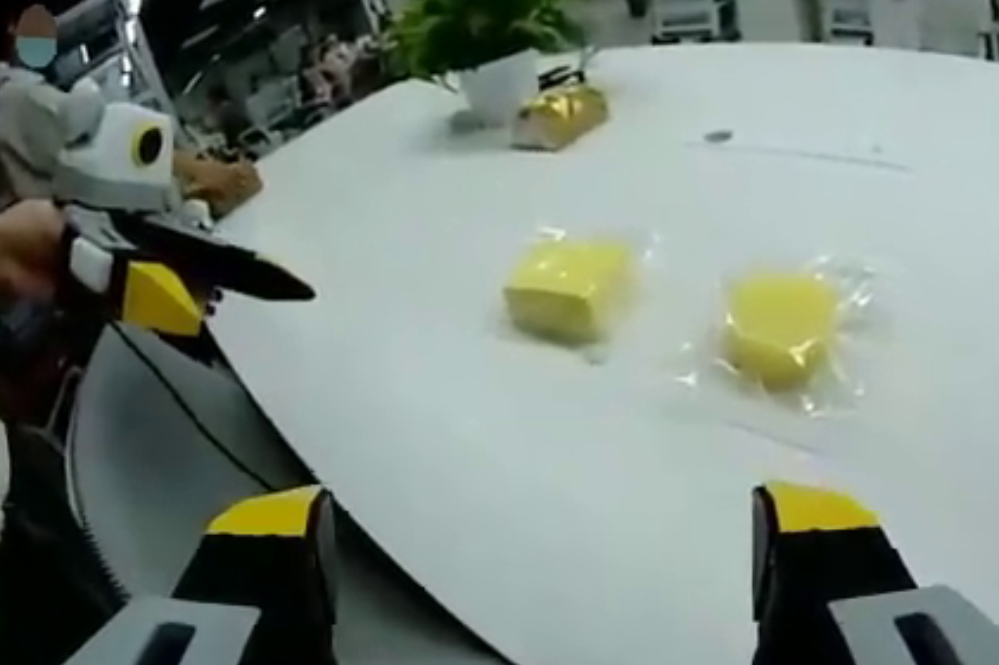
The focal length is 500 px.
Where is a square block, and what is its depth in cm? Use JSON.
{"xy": [568, 286], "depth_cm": 37.6}
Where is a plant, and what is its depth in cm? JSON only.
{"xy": [492, 10], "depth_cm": 78.0}
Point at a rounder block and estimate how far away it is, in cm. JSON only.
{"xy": [779, 321], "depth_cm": 28.8}
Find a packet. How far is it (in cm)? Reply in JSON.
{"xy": [563, 112], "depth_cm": 73.1}
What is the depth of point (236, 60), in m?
4.398
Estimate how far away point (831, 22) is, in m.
2.435
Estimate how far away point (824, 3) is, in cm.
240.1
